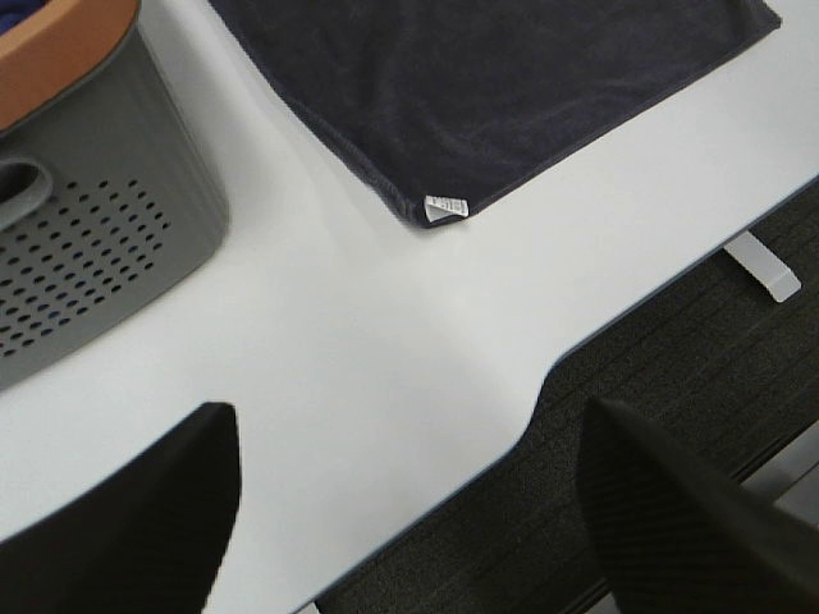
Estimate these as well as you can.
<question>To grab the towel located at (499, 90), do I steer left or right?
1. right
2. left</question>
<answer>1</answer>
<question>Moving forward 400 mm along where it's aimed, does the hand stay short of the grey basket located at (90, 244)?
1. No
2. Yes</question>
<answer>1</answer>
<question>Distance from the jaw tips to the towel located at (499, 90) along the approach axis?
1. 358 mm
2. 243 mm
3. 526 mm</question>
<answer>1</answer>
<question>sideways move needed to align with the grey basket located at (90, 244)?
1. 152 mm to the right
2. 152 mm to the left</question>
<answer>2</answer>
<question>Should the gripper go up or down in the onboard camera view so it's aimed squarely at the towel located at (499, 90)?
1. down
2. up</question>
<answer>2</answer>
